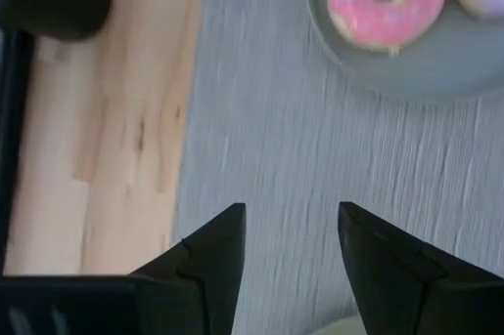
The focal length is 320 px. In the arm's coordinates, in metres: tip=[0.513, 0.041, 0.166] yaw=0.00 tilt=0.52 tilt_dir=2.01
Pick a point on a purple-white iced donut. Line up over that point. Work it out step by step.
Purple-white iced donut: at (492, 0)
Spot straight below the gripper: (324, 207)
Offset right in the image ~ 0.117 m
Offset up in the image ~ 0.138 m
Image right, in the arm's axes = (cos(yaw), sin(yaw)) = (cos(0.00), sin(0.00)) = (1.000, 0.000)
Image up, in the arm's axes = (-sin(yaw), cos(yaw)) = (0.000, 1.000)
Move = offset right * image right + offset up * image up = 0.117 * (1.000, 0.000) + 0.138 * (0.000, 1.000) = (0.117, 0.138) m
New position = tip + move = (0.513, 0.041) + (0.117, 0.138) = (0.630, 0.179) m
Length of the move = sqrt(0.117**2 + 0.138**2) = 0.181 m
Lined up before the move (within 0.02 m)? 0.181 >= 0.02, so no
